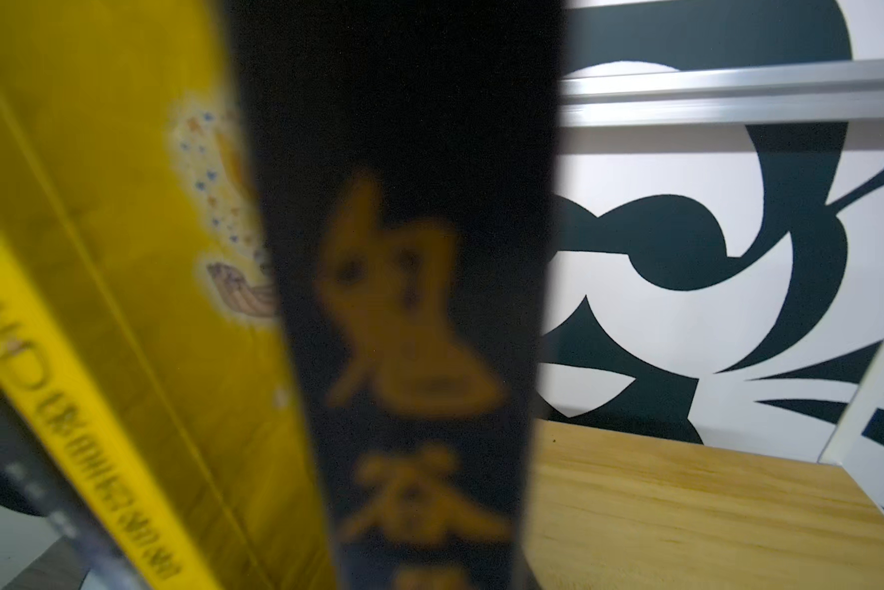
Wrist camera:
Would the yellow cover label at (85, 451) be left of centre in a horizontally flipped copy of this image? -> No
If a right-to-left scan line sweeps across the photo, does it pass the gripper after or before the yellow book at (148, 384)? -> Before
If you guide a person facing the camera toward the yellow cover label at (85, 451) by clock directions, with 12 straight ahead, is it closer to 9 o'clock or 3 o'clock? -> 3 o'clock
If this image were split down the middle into two tiles, which tile would hold the yellow book at (148, 384), left or right? -> Left
